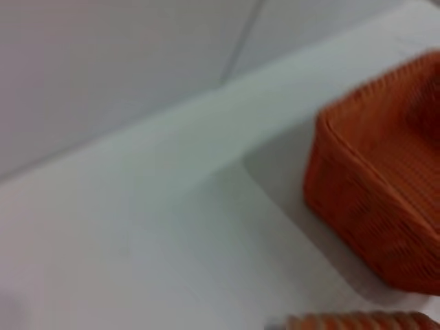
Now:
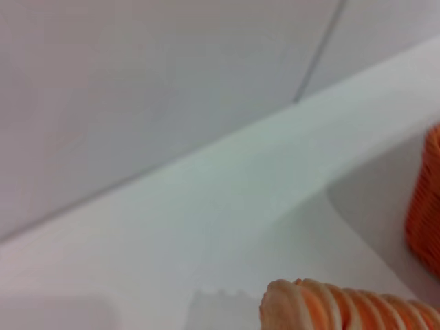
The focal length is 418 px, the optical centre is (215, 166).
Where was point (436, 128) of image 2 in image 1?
[325, 106]
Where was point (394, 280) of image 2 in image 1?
[293, 228]
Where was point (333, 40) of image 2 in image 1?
[250, 28]
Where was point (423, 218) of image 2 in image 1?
[315, 178]
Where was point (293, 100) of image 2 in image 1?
[217, 80]
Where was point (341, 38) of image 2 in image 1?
[257, 26]
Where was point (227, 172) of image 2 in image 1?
[158, 142]
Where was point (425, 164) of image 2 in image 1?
[317, 136]
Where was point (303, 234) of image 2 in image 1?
[223, 193]
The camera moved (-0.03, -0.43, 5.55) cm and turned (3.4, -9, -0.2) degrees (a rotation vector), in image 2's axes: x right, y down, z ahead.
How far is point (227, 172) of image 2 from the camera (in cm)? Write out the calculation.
Match in image 1: (158, 142)
Lens distortion: small
With the camera's turn undone = (158, 142) rotated by (-3.4, 9, 0.2) degrees = (224, 167)
Parallax in y = 167 - 172 = -5 px, too small to triangulate
Estimated depth ~ 34.9 cm
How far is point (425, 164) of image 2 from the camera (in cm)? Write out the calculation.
Match in image 1: (317, 136)
Lens distortion: small
With the camera's turn undone = (317, 136) rotated by (-3.4, 9, 0.2) degrees = (390, 160)
Parallax in x = 390 - 425 = -35 px
Pixels from centre = 390 - 215 = 175 px
Depth = (focal length * move right - pixels from centre * move ahead) / parallax = (418 * (-0.03) - 175 * 5.55) / (-35) = (-12.54 - 971.25) / (-35) = -983.79 / (-35) = 28.1 cm
